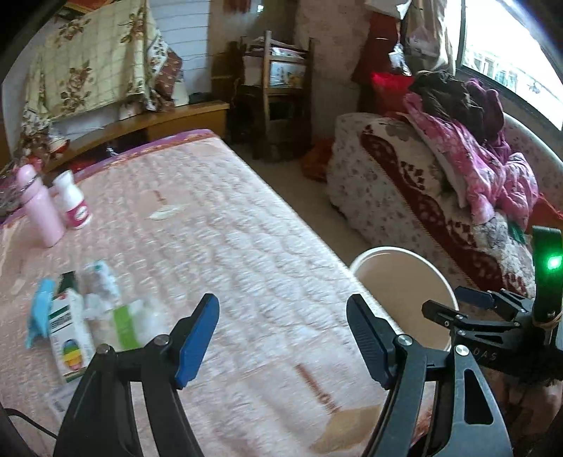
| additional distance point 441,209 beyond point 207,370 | 34.7 cm |
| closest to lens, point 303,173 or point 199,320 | Point 199,320 |
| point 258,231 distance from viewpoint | 30.0 cm |
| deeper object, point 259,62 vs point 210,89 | Point 210,89 |
